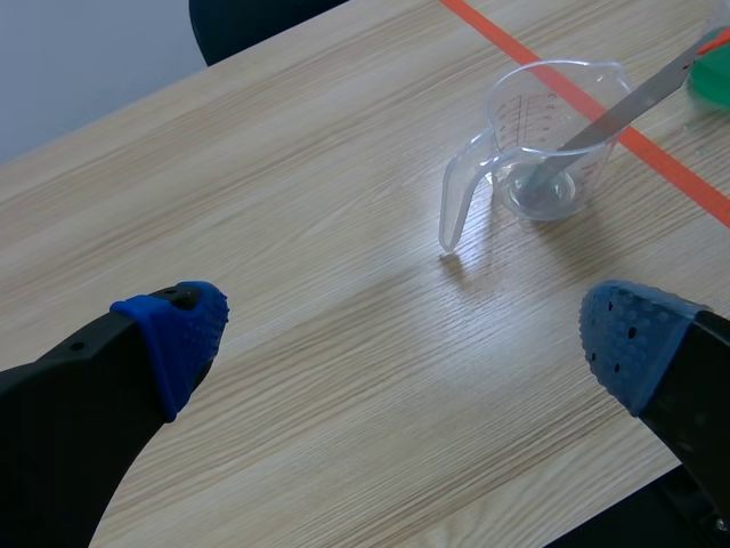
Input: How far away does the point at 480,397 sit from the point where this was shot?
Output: 29.3 cm
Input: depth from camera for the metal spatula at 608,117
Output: 27.8 cm
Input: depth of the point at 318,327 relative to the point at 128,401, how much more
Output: 25.9 cm
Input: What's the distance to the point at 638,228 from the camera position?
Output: 32.9 cm
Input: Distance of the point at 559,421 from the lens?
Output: 27.6 cm
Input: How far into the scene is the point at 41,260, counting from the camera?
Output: 43.7 cm
